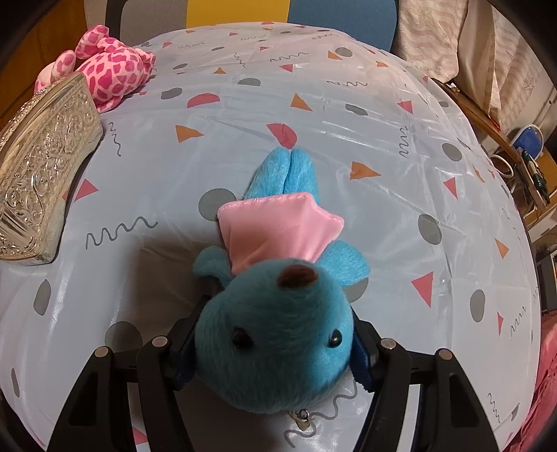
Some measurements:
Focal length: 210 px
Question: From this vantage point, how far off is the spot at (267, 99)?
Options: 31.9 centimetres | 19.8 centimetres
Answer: 19.8 centimetres

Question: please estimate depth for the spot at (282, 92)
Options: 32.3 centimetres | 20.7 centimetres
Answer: 20.7 centimetres

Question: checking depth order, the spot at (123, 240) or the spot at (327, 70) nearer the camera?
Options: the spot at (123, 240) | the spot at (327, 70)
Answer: the spot at (123, 240)

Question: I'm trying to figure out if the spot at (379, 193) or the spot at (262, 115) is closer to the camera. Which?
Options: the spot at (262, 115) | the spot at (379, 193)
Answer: the spot at (379, 193)

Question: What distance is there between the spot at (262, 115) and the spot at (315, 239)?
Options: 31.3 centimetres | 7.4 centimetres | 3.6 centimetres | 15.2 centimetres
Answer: 15.2 centimetres

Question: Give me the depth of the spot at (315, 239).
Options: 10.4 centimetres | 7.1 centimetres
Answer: 10.4 centimetres

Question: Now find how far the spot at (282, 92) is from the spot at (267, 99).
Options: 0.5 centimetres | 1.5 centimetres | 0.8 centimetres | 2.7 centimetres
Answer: 2.7 centimetres

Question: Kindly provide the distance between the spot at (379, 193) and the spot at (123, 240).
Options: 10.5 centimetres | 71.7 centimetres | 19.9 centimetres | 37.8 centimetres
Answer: 19.9 centimetres

